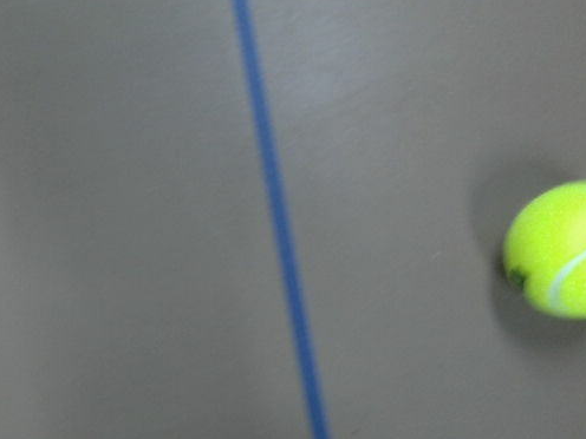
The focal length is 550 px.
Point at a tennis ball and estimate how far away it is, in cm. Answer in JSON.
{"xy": [552, 238], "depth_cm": 26.9}
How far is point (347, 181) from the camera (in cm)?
33.9
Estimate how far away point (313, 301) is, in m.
0.337
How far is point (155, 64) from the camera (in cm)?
35.9
